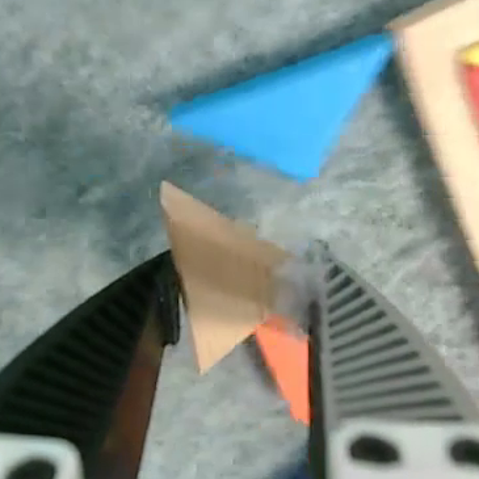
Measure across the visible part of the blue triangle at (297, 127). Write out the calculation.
Physical size ≈ 2.4 cm
Opposite edges: (277, 70), (315, 175)
Size in pixels = sqrt((315 - 277)^2 + (175 - 70)^2) = 112 px
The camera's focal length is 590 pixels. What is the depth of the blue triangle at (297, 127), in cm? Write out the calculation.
Depth = focal length * physical size / size in pixels = 590 * 2.4 / 112 = 12.6 cm
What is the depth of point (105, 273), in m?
0.153
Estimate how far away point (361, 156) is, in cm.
13.4
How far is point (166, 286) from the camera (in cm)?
11.9
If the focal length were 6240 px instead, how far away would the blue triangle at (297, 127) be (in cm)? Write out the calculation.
Depth = focal length * physical size / size in pixels = 6240 * 2.4 / 112 = 133.7 cm
